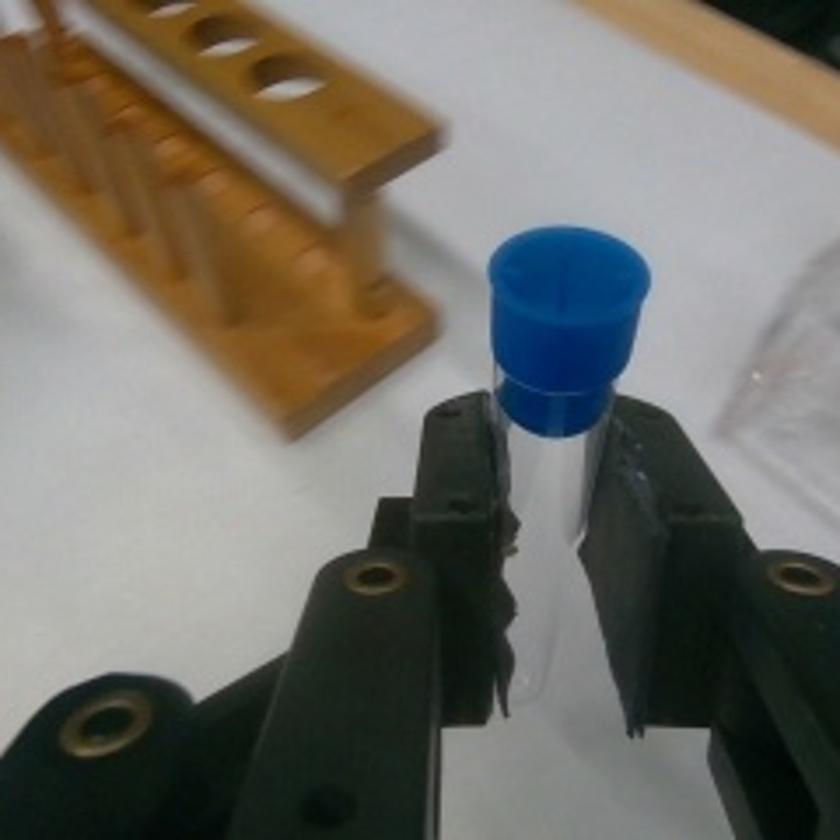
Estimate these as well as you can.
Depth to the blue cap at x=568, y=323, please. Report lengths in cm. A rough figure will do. 7 cm
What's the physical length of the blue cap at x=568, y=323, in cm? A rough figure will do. 2 cm
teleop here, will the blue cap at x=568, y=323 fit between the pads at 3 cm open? yes
